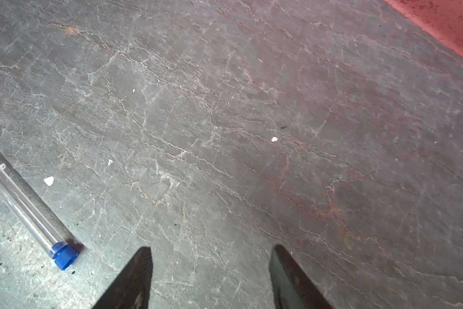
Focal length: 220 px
**Question:** fingertips to the test tube at (43, 231) under 40cm?
**Answer:** Yes.

**Question:** Are my fingertips within 9.7cm of the blue stopper at (64, 257)?
**Answer:** No.

